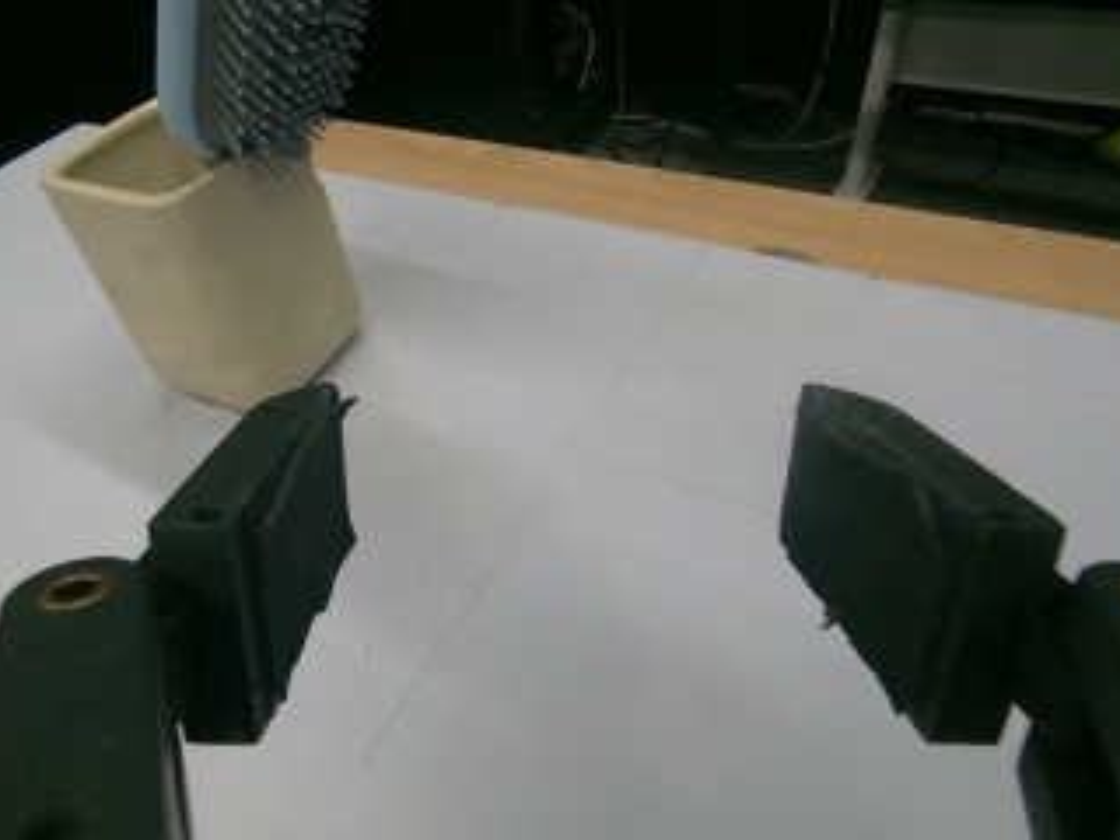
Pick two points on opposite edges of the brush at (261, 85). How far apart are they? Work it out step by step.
Actual span ~ 6.1 cm
Opposite edges: (159, 85), (344, 85)
Span in the image = 344 - 159 = 185 px
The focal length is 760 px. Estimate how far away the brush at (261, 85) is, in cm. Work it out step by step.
Depth = focal length * actual span / span in the image = 760 * 6.1 / 185 = 25.1 cm
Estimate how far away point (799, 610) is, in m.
0.237
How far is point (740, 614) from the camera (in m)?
0.239
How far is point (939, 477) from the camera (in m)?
0.075
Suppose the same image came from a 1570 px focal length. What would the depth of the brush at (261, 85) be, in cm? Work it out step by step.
Depth = focal length * actual span / span in the image = 1570 * 6.1 / 185 = 51.8 cm
